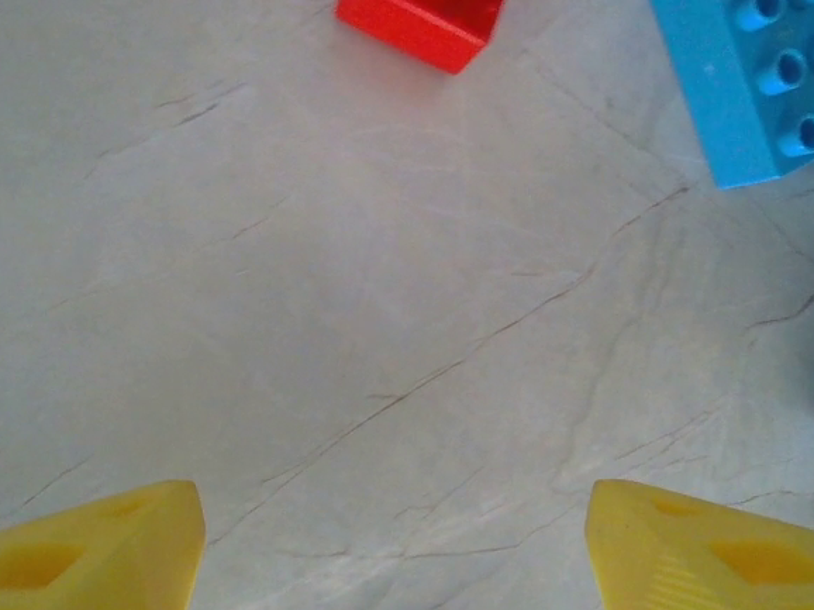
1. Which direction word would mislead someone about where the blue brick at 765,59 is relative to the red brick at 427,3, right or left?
left
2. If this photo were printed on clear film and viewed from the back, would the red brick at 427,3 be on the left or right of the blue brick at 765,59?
right
